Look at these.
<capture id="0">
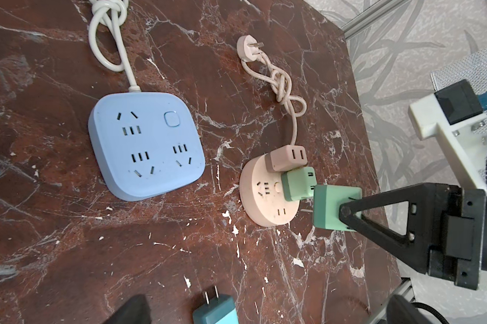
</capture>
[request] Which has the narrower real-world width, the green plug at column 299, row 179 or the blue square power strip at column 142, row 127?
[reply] the green plug
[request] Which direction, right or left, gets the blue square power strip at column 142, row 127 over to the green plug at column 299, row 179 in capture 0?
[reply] right
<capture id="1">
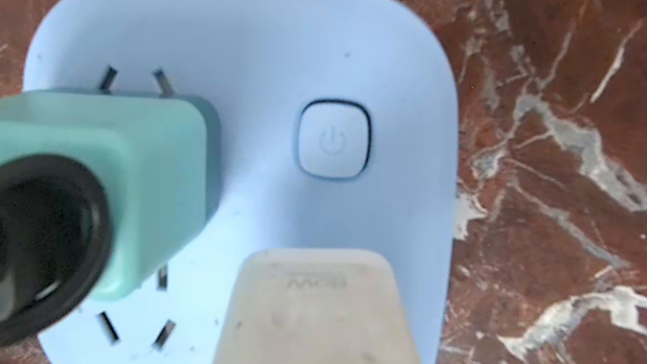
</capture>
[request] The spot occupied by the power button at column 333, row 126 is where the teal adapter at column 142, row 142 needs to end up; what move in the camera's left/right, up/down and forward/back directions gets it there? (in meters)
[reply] right: 0.032m; up: 0.003m; forward: 0.030m
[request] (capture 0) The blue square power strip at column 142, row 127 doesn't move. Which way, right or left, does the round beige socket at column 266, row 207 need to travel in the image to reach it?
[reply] left
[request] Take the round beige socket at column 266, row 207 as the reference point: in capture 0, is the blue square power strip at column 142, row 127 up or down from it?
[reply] up
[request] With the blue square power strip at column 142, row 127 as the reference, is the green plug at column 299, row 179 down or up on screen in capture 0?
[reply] down
